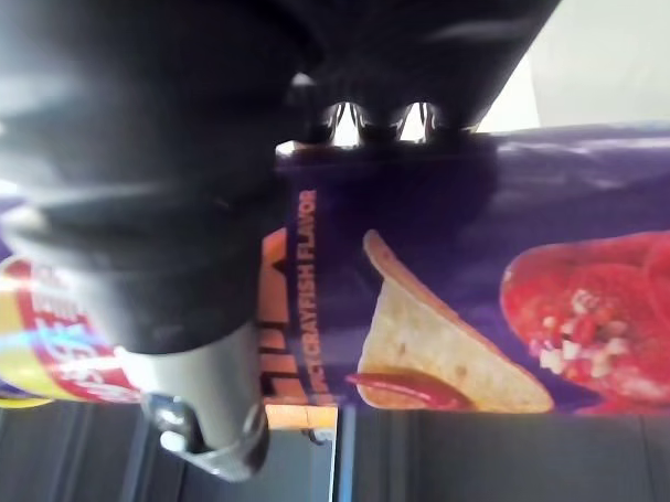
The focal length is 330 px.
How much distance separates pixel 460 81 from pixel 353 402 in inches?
3.25

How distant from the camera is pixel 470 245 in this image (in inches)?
3.05

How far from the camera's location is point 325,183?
0.082 m

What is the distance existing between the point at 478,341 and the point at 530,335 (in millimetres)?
12

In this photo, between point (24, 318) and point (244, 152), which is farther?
point (24, 318)

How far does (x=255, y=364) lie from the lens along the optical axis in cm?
7.5

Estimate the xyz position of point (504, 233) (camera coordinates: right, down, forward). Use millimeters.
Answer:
(39, -4, 78)

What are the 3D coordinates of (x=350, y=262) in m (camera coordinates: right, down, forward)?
(0.004, 0.003, 0.077)

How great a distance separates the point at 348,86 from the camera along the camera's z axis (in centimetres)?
7.3

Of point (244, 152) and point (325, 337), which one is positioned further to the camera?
point (325, 337)

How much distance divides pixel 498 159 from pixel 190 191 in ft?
0.222

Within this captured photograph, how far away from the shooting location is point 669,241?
0.074m

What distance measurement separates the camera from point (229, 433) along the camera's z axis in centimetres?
7.2

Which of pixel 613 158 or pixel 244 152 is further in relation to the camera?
pixel 613 158

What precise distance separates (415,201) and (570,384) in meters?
0.060

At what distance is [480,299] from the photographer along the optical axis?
8.0cm

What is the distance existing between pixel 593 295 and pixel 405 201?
0.158 feet

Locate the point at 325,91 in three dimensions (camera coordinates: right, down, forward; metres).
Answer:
(-0.002, -0.035, 0.075)

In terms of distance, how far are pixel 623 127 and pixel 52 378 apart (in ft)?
0.560

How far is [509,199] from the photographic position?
0.078 m

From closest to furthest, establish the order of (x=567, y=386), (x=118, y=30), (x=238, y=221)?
(x=118, y=30)
(x=238, y=221)
(x=567, y=386)

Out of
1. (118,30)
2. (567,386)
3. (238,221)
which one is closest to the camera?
(118,30)

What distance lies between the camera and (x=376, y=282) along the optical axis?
78 millimetres
